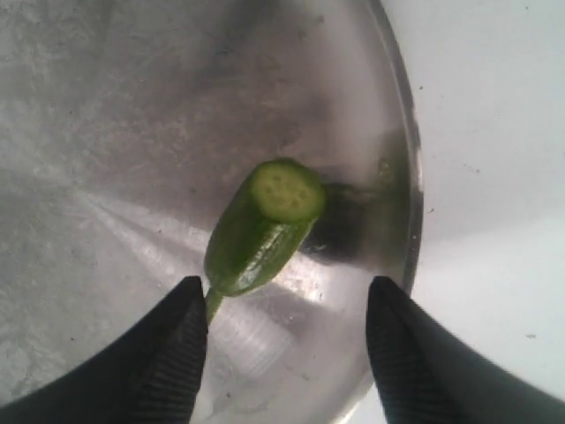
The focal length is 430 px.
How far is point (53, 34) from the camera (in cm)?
15.9
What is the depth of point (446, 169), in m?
0.133
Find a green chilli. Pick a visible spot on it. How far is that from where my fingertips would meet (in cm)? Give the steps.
Where the fingertips would meet: pixel (287, 308), depth ≈ 12.0 cm
Green chilli: pixel (266, 225), depth ≈ 13.6 cm
Ahead = object depth − fingertip depth = 13.6 − 12.0 = 1.6 cm
Right of the fingertips ≈ -0.6 cm
Down from the fingertips ≈ -2.1 cm
Distance = √(ahead² + right² + down²) = √(1.6² + (-0.6)² + (-2.1)²) = 2.7 cm
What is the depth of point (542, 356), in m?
0.136
